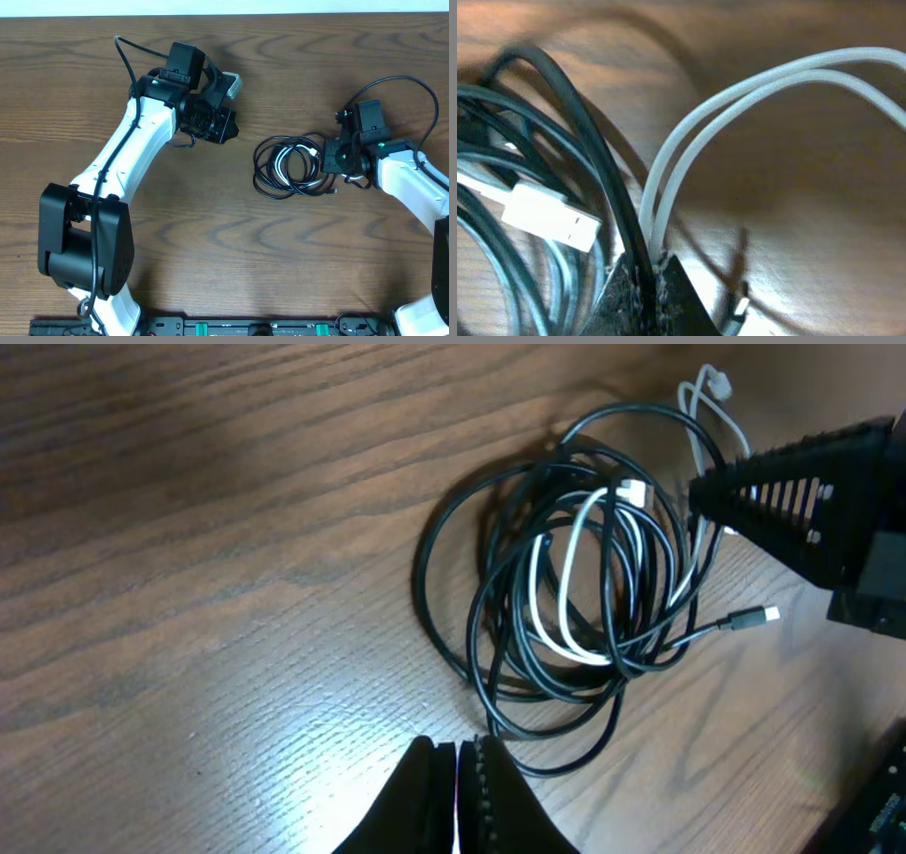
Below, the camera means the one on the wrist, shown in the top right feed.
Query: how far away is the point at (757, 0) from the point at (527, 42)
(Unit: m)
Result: 0.076m
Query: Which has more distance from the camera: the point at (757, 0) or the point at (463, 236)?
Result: the point at (463, 236)
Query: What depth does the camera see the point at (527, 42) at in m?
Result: 0.122m
